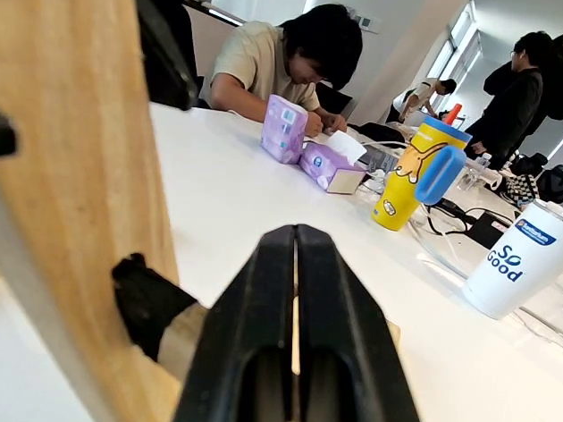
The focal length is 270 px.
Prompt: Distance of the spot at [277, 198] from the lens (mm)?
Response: The spot at [277, 198] sits about 470 millimetres away.

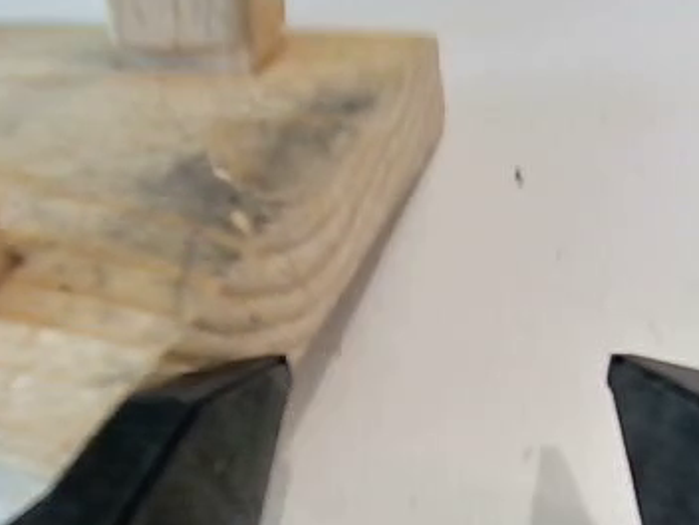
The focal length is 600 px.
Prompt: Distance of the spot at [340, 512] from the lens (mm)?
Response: The spot at [340, 512] sits about 117 millimetres away.

